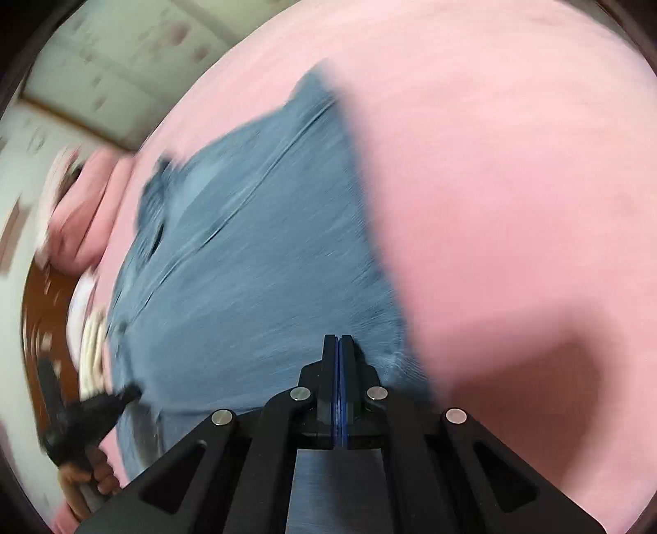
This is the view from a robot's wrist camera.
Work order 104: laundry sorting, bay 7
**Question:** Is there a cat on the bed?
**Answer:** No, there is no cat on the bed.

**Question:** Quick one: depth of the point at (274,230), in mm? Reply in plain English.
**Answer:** Roughly 172 mm.

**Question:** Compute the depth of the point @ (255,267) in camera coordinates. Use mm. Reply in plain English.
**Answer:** It's 174 mm away.

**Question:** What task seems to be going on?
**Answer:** Folding or arranging a garment

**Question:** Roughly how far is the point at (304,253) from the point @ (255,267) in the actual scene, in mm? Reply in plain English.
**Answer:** 42 mm or so.

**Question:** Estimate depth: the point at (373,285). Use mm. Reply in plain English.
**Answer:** Looks like 128 mm.

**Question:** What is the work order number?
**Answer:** The work order number is 104.

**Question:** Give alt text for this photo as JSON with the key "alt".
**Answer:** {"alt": "A black gripper over a blue denim garment lying on a pink bed cover, with another gripper held by a hand at the left."}

